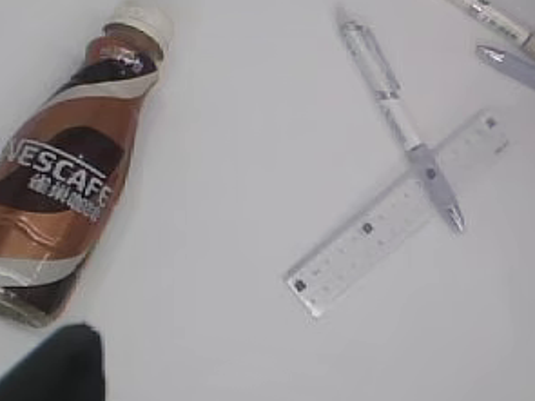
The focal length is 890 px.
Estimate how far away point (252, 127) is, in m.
0.49
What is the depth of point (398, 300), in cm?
49.0
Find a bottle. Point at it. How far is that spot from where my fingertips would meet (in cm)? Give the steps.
Where the fingertips would meet: at (336, 385), depth ≈ 12.0 cm
Bottle: at (20, 245), depth ≈ 38.3 cm
Forward = object depth − fingertip depth = 38.3 − 12.0 = 26.3 cm
Right of the fingertips ≈ -13.0 cm
Down from the fingertips ≈ 0.9 cm
Total distance = √(forward² + right² + down²) = √(26.3² + (-13.0)² + 0.9²) = 29.4 cm
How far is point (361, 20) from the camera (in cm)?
53.3
